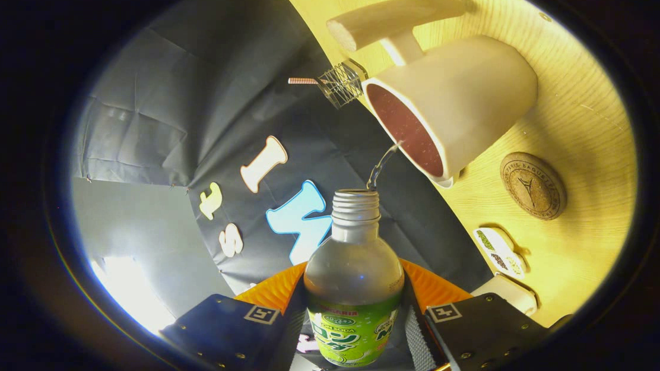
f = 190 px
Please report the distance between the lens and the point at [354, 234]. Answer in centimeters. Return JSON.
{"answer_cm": 10.2}
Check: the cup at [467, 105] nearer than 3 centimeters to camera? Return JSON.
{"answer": false}
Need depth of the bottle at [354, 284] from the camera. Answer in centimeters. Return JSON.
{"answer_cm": 9.0}
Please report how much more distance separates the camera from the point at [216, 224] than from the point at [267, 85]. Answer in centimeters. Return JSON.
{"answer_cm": 20.6}
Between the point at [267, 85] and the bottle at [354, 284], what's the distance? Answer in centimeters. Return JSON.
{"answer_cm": 98.8}
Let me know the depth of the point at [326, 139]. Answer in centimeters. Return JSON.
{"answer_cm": 71.7}
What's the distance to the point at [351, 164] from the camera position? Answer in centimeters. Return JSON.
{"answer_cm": 66.4}
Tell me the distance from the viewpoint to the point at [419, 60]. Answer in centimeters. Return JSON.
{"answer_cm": 6.7}
